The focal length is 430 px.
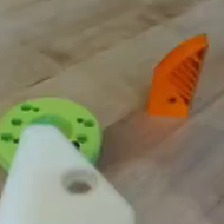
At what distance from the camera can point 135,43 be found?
50.9 centimetres

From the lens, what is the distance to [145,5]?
0.581 metres

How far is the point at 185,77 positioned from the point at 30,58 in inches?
6.86

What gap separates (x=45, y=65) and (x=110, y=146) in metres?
0.132

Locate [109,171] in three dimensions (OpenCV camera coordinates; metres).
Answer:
(-0.002, 0.049, 0.358)

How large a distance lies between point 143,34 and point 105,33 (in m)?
0.047

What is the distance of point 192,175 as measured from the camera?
1.196 ft

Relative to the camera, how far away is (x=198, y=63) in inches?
15.14

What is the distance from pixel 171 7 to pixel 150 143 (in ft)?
0.880

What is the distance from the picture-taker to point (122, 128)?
0.398 meters

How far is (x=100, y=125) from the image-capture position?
0.398 m

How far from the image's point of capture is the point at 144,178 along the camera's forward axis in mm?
357

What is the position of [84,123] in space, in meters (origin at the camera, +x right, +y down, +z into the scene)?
(-0.023, 0.009, 0.372)

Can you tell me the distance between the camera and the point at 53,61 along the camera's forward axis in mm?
465

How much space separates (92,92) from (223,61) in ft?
0.557

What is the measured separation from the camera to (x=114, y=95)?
1.417 ft

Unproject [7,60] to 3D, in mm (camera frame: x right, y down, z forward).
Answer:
(-110, -55, 458)
